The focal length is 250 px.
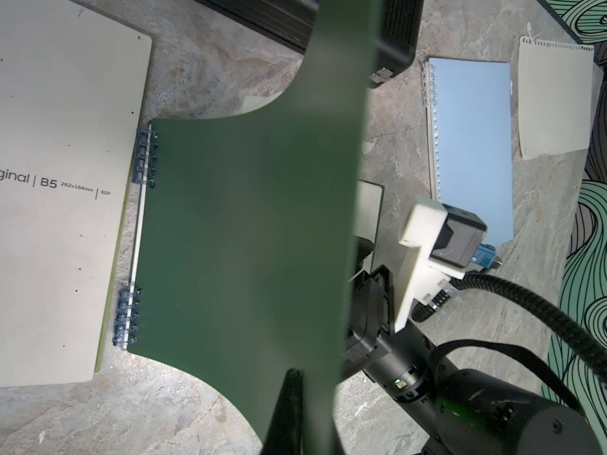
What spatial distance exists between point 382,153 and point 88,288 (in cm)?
32.0

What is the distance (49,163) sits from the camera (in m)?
0.19

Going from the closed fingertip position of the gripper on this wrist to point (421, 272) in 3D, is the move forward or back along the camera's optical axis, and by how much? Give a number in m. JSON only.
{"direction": "forward", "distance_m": 0.083}

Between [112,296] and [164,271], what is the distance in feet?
0.17

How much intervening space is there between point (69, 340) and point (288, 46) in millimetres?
305

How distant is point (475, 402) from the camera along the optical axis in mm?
163

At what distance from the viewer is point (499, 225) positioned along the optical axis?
425 millimetres

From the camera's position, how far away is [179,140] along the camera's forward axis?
0.677ft

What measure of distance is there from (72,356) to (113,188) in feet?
0.43

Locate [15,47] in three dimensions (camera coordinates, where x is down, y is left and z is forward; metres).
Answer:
(-0.117, 0.200, 0.177)

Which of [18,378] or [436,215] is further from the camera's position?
[18,378]

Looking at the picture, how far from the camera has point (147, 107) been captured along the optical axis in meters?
0.21

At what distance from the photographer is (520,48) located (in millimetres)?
409

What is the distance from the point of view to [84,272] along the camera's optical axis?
0.20 m

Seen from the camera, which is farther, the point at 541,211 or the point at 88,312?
the point at 541,211

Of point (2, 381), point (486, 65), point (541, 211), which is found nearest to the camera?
point (2, 381)

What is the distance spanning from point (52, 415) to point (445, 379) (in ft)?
1.03

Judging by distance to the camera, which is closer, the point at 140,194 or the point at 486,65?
the point at 140,194

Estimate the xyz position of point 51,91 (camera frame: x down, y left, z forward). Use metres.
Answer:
(-0.093, 0.184, 0.186)

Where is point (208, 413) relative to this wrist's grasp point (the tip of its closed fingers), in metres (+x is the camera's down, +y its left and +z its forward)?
(0.123, 0.095, 0.158)

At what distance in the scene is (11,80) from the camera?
17.7cm

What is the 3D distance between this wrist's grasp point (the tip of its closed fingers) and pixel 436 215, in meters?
0.13

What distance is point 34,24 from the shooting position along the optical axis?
181 mm

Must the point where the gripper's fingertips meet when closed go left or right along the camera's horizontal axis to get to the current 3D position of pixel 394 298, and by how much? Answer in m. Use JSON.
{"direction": "right", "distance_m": 0.072}

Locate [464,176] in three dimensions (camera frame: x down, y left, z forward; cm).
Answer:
(-7.0, -23.6, 37.7)

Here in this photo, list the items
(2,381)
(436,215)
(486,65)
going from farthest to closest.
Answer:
(486,65), (2,381), (436,215)

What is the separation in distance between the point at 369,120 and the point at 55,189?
0.990ft
